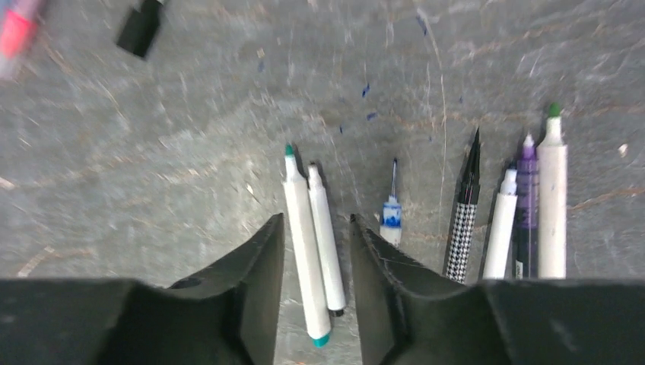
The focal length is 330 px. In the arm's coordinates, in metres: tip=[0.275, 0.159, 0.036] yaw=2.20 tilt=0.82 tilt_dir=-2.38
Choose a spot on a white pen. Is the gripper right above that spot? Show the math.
White pen: pixel (299, 208)
Where the gripper would land: (325, 210)
Offset right in the picture ≈ -0.014 m
Offset up in the picture ≈ 0.001 m
Picture right, in the arm's axes = (cos(yaw), sin(yaw)) = (cos(2.20), sin(2.20)) = (-0.589, 0.808)
Picture up, in the arm's axes = (-sin(yaw), cos(yaw)) = (-0.808, -0.589)
Move = offset right * picture right + offset up * picture up = -0.014 * (-0.589, 0.808) + 0.001 * (-0.808, -0.589) = (0.007, -0.012) m
Target = tip + move = (0.275, 0.159) + (0.007, -0.012) = (0.282, 0.147) m
Length of the move = sqrt(0.007^2 + (-0.012)^2) = 0.014 m
Lined up (within 0.02 m)? 0.014 < 0.02, so yes
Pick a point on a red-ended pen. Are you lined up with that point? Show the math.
Red-ended pen: pixel (19, 26)
Where the gripper would land: (325, 210)
Offset right in the picture ≈ -0.177 m
Offset up in the picture ≈ 0.103 m
Picture right, in the arm's axes = (cos(yaw), sin(yaw)) = (cos(2.20), sin(2.20)) = (-0.589, 0.808)
Picture up, in the arm's axes = (-sin(yaw), cos(yaw)) = (-0.808, -0.589)
Move = offset right * picture right + offset up * picture up = -0.177 * (-0.589, 0.808) + 0.103 * (-0.808, -0.589) = (0.021, -0.204) m
Target = tip + move = (0.275, 0.159) + (0.021, -0.204) = (0.296, -0.045) m
Length of the move = sqrt(0.021^2 + (-0.204)^2) = 0.205 m
Lined up (within 0.02 m)? 0.205 >= 0.02, so no
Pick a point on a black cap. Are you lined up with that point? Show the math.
Black cap: pixel (138, 32)
Where the gripper would land: (325, 210)
Offset right in the picture ≈ -0.100 m
Offset up in the picture ≈ 0.095 m
Picture right, in the arm's axes = (cos(yaw), sin(yaw)) = (cos(2.20), sin(2.20)) = (-0.589, 0.808)
Picture up, in the arm's axes = (-sin(yaw), cos(yaw)) = (-0.808, -0.589)
Move = offset right * picture right + offset up * picture up = -0.100 * (-0.589, 0.808) + 0.095 * (-0.808, -0.589) = (-0.018, -0.137) m
Target = tip + move = (0.275, 0.159) + (-0.018, -0.137) = (0.257, 0.022) m
Length of the move = sqrt((-0.018)^2 + (-0.137)^2) = 0.138 m
Lined up (within 0.02 m)? 0.138 >= 0.02, so no
